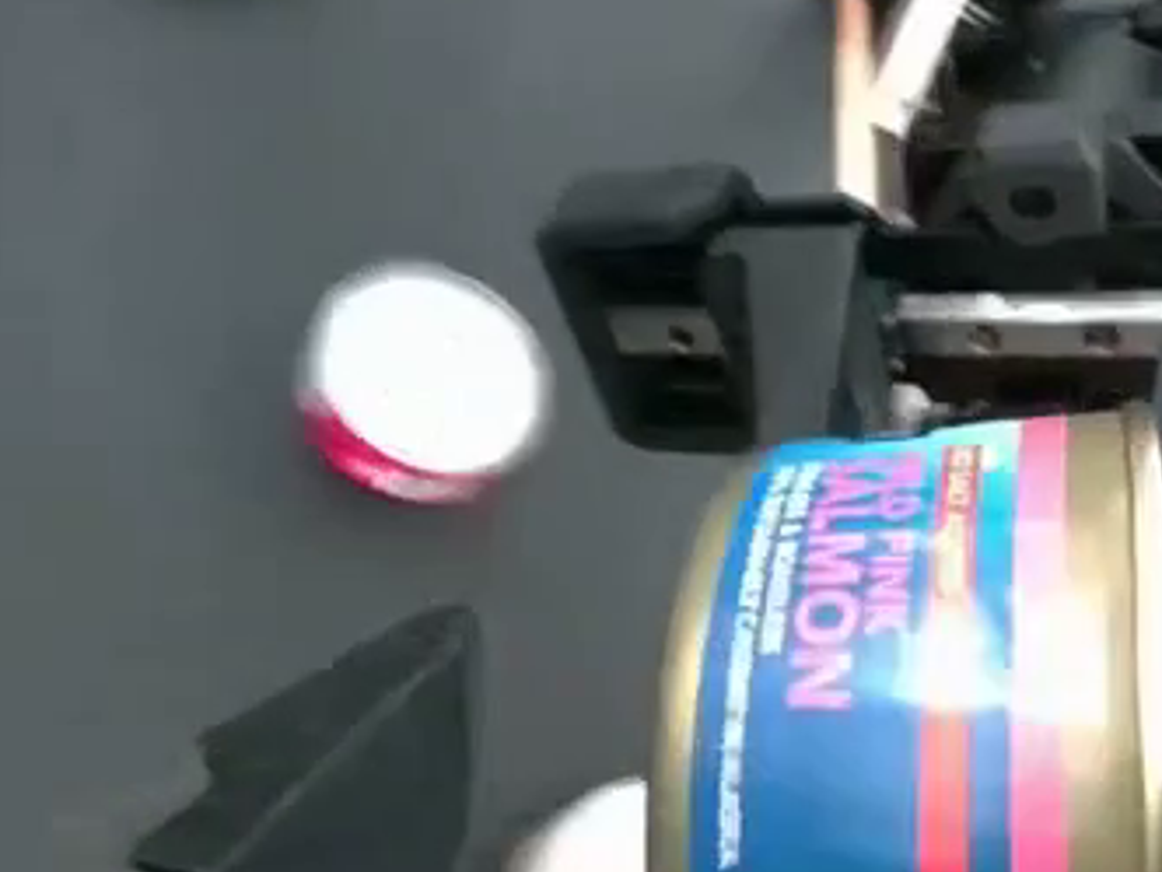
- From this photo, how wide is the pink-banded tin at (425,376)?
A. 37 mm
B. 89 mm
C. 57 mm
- B.
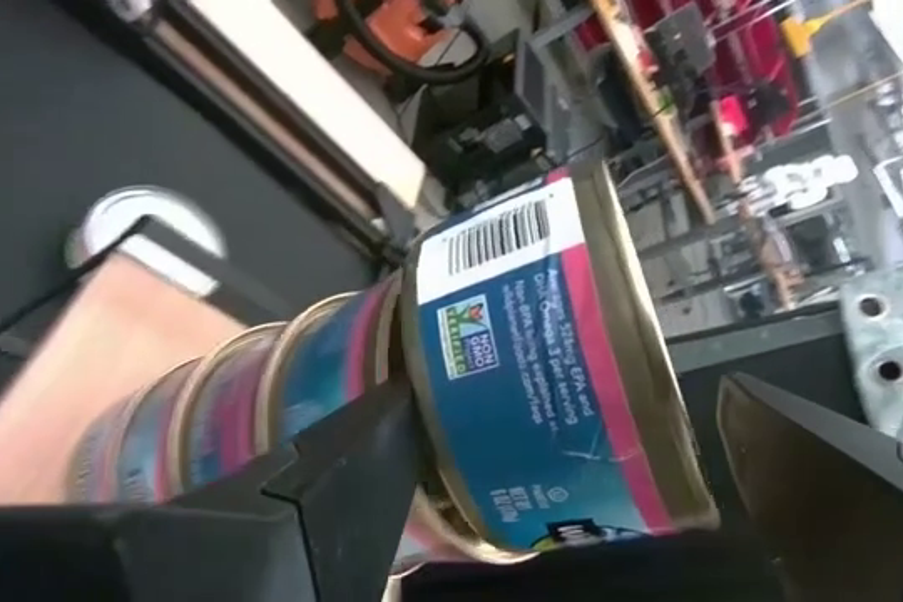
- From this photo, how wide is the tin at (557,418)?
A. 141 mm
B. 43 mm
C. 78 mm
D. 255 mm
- B.
